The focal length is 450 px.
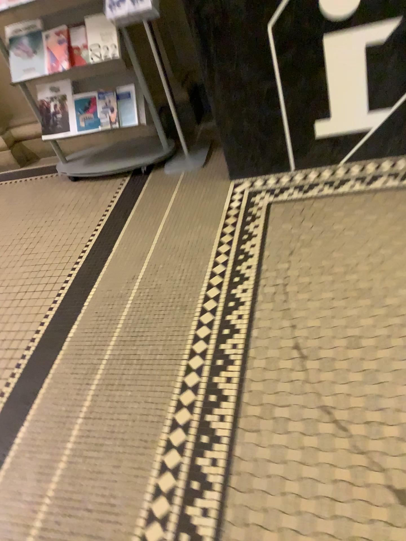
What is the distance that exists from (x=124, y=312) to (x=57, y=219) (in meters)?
0.94

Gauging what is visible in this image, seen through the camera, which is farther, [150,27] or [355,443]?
[150,27]

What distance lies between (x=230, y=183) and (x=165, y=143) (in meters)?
0.60

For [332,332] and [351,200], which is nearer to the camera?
[332,332]

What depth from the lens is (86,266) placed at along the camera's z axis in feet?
6.52

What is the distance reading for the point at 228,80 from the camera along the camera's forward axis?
6.08ft

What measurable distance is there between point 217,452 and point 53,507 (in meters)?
0.48

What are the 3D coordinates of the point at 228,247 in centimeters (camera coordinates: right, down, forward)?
(11, -7, 180)

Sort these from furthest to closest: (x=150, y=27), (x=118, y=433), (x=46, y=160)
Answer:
(x=46, y=160)
(x=150, y=27)
(x=118, y=433)

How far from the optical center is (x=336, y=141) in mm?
1971

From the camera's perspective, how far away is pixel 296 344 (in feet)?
4.50

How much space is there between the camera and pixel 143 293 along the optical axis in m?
1.76

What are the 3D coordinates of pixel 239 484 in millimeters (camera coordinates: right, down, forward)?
(93, 553, 1126)

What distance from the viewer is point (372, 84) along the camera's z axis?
1.77 m

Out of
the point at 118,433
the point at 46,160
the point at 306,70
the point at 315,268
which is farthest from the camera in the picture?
the point at 46,160

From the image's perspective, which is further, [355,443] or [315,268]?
[315,268]

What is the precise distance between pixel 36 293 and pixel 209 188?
0.94 meters

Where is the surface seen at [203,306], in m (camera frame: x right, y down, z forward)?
(0.00, 0.15, 1.60)

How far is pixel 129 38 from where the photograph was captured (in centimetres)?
249

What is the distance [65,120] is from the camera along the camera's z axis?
7.99 feet

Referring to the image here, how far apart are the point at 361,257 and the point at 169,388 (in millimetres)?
785

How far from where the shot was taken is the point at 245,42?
1.74 m

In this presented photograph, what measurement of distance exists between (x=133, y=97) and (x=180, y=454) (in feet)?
5.93
